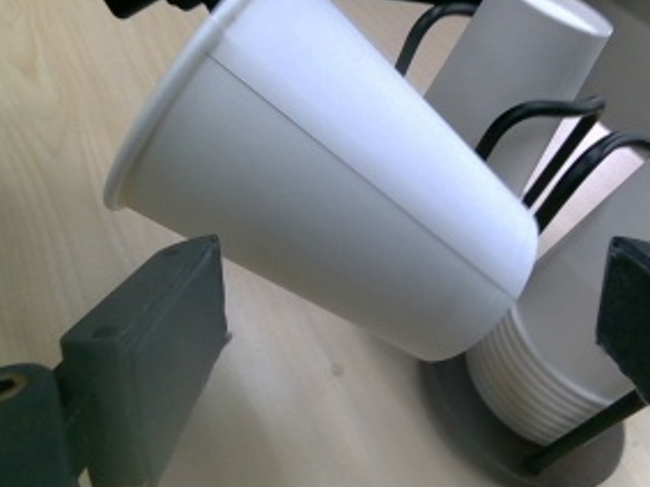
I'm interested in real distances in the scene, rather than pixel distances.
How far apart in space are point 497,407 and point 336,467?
76 mm

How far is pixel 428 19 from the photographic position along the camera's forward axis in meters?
0.219

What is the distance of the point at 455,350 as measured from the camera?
12.7 centimetres

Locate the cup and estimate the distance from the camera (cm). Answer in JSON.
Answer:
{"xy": [331, 182], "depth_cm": 10.2}

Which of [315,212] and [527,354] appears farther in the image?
[527,354]

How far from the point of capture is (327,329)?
24.2 centimetres

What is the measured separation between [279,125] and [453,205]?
0.142 ft

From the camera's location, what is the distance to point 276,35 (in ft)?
0.311

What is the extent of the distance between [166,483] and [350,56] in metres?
0.156

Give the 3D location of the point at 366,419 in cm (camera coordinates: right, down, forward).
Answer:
(1.8, 7.5, 21.5)

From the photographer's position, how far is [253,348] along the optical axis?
0.739 ft

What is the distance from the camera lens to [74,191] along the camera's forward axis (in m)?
0.257

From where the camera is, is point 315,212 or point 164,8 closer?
point 315,212

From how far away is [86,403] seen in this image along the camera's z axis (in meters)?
0.066

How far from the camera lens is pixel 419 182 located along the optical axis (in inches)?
4.24

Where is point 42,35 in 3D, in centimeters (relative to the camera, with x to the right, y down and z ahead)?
(-18.3, -13.6, 33.7)

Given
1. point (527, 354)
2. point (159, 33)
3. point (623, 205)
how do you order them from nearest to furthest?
point (623, 205)
point (527, 354)
point (159, 33)

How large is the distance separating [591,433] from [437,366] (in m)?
0.070
